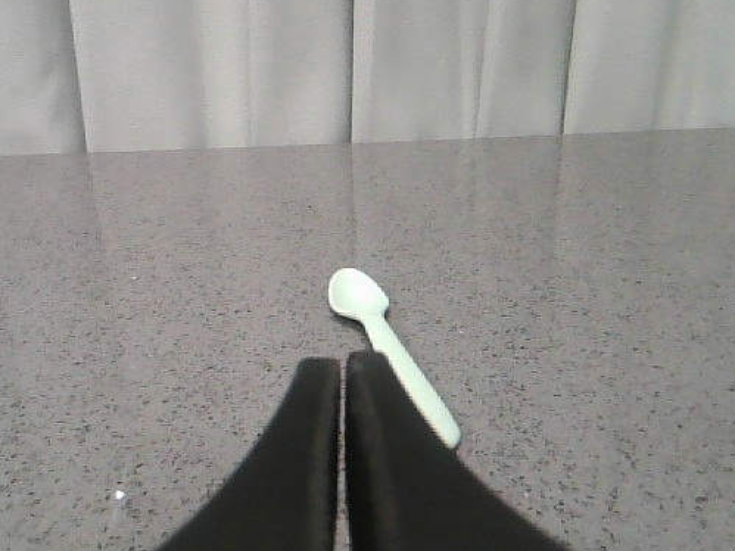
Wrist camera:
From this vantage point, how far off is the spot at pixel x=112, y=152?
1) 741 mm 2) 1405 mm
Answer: 1
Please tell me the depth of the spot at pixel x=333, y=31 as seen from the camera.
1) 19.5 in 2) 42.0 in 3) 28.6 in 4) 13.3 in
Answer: 3
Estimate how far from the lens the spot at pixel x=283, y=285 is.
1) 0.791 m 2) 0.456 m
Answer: 2
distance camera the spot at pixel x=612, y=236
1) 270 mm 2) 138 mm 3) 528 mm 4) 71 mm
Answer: 3
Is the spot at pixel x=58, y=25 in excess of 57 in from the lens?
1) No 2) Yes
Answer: 1
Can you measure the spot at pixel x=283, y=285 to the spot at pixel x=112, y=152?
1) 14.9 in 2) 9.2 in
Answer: 1
